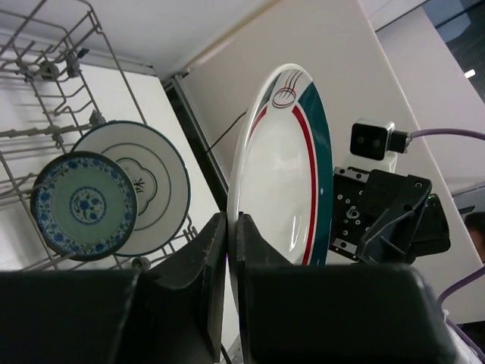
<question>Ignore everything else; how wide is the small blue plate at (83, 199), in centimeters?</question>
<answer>15 centimeters.</answer>
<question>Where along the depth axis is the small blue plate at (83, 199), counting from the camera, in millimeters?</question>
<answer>412 millimeters.</answer>
